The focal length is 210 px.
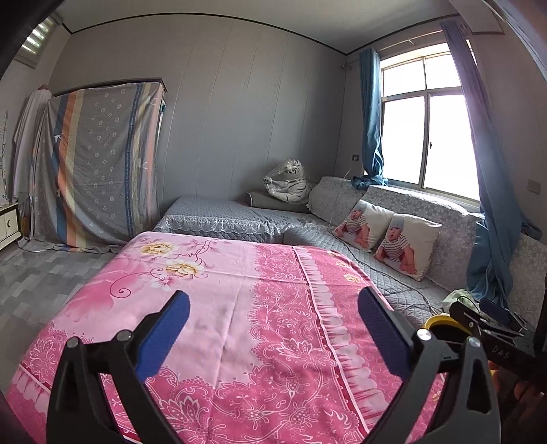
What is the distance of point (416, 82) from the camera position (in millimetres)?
1435

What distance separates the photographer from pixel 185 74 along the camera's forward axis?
69.72 inches

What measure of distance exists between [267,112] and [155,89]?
4.429ft

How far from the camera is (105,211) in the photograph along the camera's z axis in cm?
149.8

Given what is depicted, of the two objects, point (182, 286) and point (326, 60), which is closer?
point (182, 286)

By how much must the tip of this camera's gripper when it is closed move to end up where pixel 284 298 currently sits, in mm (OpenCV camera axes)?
(24, 107, 306)

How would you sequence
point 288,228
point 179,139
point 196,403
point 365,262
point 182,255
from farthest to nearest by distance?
point 179,139, point 288,228, point 365,262, point 182,255, point 196,403

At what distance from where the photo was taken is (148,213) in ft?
5.64

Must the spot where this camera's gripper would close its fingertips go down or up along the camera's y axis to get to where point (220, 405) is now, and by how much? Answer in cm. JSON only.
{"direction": "down", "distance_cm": 16.5}

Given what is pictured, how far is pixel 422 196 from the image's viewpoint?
1.27m

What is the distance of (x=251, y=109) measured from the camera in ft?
7.13

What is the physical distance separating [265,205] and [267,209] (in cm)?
8.9

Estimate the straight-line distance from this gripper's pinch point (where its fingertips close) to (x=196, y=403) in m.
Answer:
0.19

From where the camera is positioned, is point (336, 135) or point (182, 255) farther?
point (336, 135)

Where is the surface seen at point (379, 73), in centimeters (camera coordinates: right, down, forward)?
(124.1, -187.2, 170.3)

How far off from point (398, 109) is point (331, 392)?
8.586ft

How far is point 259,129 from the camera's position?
2289 mm

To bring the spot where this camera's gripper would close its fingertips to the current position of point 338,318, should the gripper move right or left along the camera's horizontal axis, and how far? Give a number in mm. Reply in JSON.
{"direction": "right", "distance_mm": 130}

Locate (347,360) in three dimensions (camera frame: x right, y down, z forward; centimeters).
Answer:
(11.5, 20.0, 26.8)

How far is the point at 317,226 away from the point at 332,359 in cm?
155.9

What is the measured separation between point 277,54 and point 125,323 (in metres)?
3.03

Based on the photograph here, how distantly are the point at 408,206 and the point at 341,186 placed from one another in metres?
0.89

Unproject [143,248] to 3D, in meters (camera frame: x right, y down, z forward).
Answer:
(-0.383, 0.048, 0.534)

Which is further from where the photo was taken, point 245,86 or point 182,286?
point 245,86

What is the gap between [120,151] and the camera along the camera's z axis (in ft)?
4.63

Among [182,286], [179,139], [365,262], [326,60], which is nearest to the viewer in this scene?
[182,286]

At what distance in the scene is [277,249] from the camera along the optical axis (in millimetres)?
684
